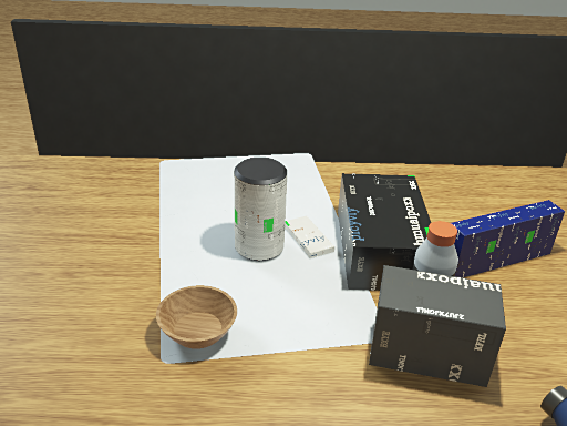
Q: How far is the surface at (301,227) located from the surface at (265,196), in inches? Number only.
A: 4.9
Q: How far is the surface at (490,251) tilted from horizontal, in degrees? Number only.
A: 90
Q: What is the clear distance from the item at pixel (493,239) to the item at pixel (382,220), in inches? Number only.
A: 0.9
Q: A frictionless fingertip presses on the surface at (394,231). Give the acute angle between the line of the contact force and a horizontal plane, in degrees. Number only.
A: 90
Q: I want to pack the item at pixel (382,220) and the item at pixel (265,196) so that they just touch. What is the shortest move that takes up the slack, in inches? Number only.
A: 3.1
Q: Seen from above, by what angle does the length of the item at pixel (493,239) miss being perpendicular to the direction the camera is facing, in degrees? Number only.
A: 23
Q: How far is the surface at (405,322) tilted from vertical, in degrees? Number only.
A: 0
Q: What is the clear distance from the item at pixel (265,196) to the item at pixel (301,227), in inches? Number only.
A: 0.7
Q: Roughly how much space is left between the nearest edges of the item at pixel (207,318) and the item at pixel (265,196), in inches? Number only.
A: 3.6
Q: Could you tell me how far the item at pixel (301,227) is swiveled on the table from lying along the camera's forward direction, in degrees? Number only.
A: 28
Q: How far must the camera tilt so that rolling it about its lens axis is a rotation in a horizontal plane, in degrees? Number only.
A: 56
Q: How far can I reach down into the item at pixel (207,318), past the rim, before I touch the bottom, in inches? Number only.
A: 1.0
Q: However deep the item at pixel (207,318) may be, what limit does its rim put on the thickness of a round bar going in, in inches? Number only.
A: 3.2
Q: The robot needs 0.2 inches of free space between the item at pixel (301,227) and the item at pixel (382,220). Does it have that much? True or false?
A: True
